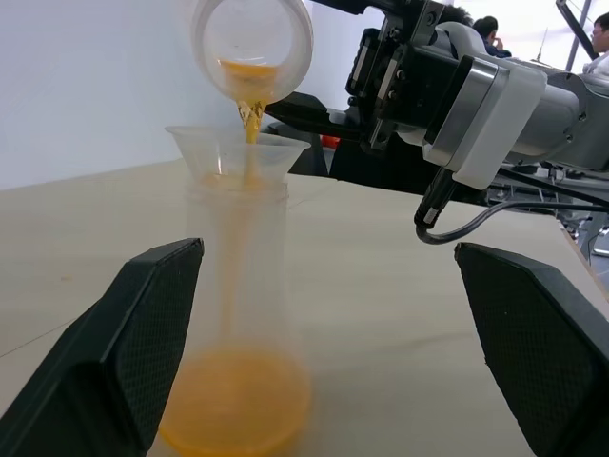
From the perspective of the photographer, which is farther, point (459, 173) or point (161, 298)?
point (459, 173)

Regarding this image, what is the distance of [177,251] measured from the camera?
0.084 m

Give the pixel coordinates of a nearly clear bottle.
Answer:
(239, 285)

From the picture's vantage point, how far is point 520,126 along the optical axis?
15.6 centimetres

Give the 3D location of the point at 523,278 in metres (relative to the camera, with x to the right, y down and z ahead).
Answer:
(0.043, 0.010, 0.073)

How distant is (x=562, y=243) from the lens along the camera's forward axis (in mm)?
578

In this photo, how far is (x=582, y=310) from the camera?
0.210 feet

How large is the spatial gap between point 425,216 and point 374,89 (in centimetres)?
6.9

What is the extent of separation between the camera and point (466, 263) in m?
0.095

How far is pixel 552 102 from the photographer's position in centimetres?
18.0

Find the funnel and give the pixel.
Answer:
(239,152)

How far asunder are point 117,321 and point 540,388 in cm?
7.4

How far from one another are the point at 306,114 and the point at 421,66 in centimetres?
6.5

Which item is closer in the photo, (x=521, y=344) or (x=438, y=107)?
(x=521, y=344)

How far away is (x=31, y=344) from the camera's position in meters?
0.252

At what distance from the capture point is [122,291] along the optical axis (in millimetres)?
67

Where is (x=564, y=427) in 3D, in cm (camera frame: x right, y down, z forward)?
(4.3, 3.3, 6.1)

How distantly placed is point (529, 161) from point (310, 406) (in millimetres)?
185
